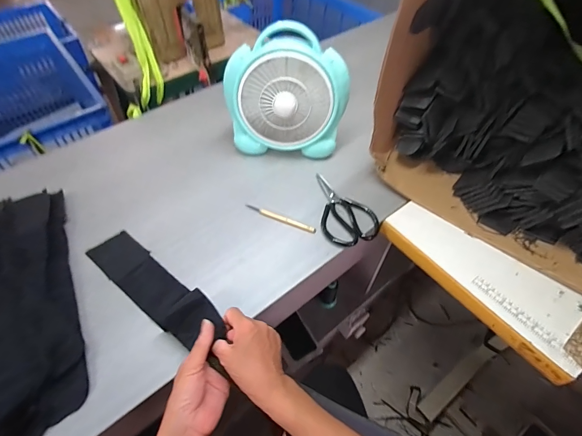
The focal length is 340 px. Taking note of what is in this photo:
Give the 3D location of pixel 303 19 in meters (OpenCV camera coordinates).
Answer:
(0.064, -1.105, 1.873)

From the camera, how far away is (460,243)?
61.2 centimetres

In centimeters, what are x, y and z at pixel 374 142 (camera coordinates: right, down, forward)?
(16.0, -14.6, 65.6)

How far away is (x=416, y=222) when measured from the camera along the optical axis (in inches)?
25.17

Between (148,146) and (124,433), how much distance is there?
522 mm

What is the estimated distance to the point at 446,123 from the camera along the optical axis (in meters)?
0.639

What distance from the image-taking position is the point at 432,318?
49.14 inches

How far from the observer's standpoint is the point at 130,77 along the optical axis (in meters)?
0.851

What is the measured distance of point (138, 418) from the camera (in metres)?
0.485

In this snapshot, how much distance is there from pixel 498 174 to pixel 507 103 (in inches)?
4.77

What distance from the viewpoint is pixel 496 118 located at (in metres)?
0.605

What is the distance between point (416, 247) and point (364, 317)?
563 mm

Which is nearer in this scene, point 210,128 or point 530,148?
point 530,148

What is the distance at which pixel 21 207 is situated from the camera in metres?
0.616

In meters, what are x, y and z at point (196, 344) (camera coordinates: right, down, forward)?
(-0.123, 0.164, 0.434)

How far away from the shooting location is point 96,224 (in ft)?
2.006

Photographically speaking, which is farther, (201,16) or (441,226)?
(201,16)

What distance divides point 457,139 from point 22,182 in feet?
2.818

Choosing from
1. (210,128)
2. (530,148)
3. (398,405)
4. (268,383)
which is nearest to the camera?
(268,383)

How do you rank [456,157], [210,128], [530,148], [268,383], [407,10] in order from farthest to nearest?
[210,128] > [456,157] > [530,148] > [407,10] > [268,383]

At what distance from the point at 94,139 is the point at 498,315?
0.835 m

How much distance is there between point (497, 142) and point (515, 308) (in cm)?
28.6

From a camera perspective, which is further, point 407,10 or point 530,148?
point 530,148
